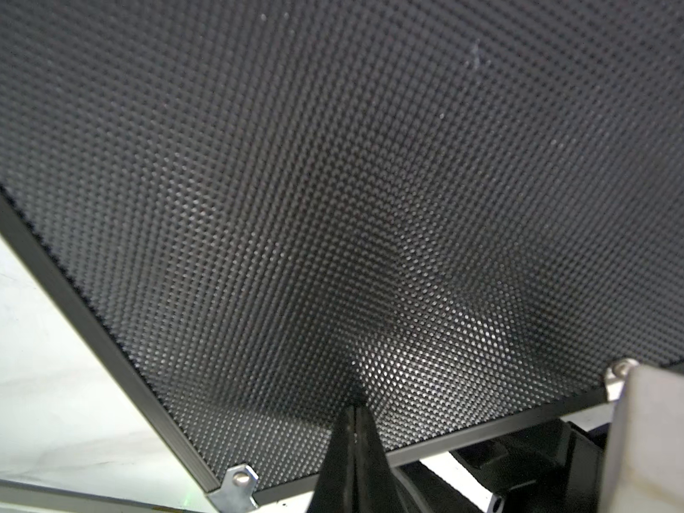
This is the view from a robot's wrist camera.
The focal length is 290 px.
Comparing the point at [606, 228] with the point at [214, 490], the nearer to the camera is the point at [606, 228].
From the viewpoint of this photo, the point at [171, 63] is six centimetres away.
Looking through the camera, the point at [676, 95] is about seven centimetres away.
